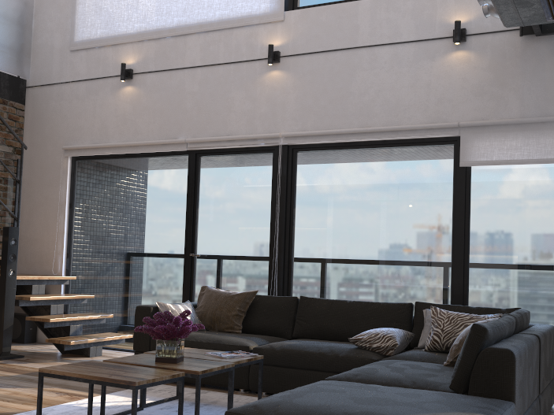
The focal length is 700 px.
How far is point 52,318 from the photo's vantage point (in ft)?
21.1

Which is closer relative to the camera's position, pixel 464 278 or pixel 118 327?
pixel 464 278

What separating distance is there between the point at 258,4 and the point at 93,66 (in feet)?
6.75

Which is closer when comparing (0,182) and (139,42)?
(0,182)

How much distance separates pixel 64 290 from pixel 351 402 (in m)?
5.33

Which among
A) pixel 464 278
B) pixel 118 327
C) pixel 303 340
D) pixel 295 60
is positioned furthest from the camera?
pixel 118 327

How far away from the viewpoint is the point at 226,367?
400 cm

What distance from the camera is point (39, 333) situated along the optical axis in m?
7.59

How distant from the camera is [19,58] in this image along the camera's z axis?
7.84 metres

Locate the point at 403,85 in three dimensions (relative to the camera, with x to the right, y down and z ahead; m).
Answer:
(1.07, -1.04, 5.97)

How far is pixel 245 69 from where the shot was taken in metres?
6.69

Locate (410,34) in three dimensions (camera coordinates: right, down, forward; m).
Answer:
(1.14, -1.47, 5.98)

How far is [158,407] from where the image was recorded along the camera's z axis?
4414 millimetres

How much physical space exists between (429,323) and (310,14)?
306 centimetres

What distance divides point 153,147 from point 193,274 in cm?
136

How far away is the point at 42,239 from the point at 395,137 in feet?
13.4

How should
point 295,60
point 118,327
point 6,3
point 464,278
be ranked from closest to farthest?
1. point 464,278
2. point 295,60
3. point 118,327
4. point 6,3

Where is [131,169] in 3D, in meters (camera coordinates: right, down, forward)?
(-1.52, -0.39, 7.30)

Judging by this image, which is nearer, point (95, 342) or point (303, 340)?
point (303, 340)

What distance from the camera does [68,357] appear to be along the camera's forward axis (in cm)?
655

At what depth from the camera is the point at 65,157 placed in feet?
25.1

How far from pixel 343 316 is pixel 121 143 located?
316 centimetres

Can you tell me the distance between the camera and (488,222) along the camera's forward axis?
5.63 m
